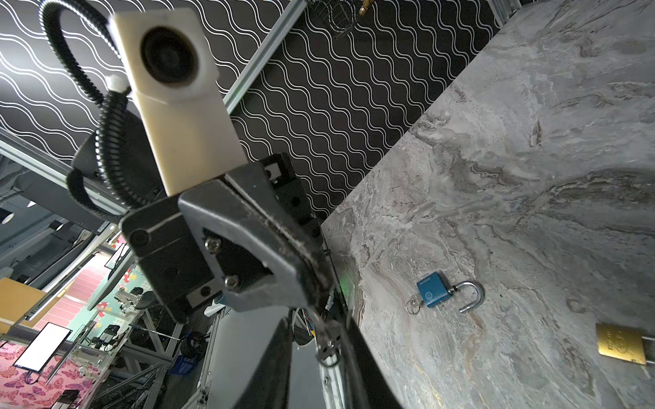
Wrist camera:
20cm — is the blue padlock at (433, 294) closer than that to the camera?

Nope.

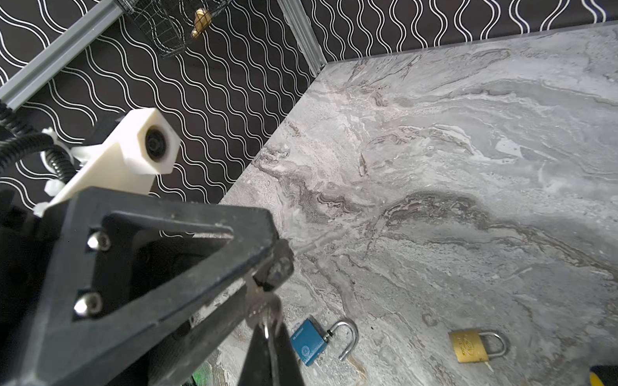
10cm — is the spot at pixel (256, 351) closer than that to the camera?

Yep.

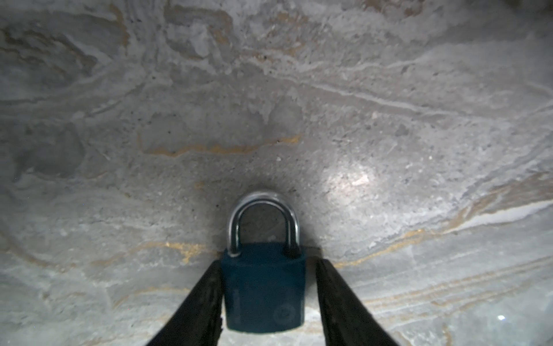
6cm — is the blue lock at (265, 287) closer than that to the camera?

Nope.

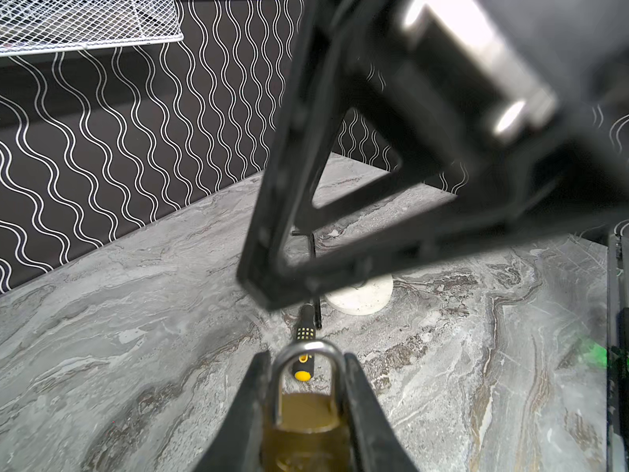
20cm — is the bench at (102, 327) closer than that to the camera?

Nope.

